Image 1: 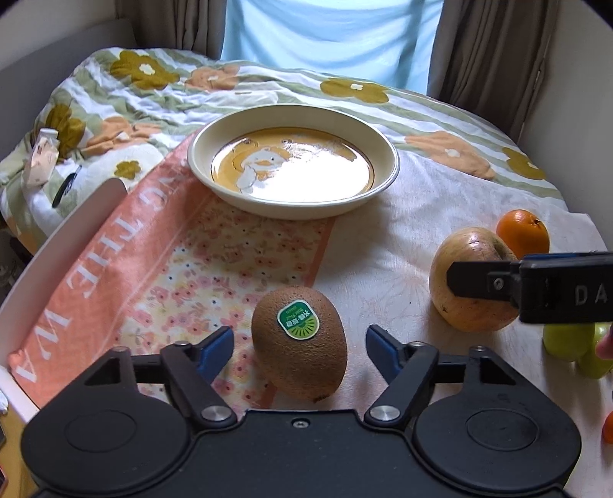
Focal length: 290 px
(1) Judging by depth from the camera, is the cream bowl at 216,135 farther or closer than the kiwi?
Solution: farther
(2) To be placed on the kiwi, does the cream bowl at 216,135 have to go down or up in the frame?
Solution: down
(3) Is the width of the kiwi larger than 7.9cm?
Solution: no
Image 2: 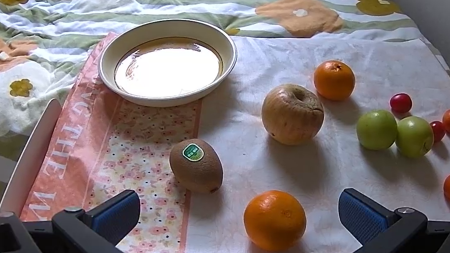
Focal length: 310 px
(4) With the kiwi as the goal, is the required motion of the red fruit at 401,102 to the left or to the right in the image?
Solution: left
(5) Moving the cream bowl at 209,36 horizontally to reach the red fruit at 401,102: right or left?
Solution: right
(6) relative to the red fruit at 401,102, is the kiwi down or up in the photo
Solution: down
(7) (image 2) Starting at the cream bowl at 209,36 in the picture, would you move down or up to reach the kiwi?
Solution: down
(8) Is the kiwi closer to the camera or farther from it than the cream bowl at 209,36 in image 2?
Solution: closer
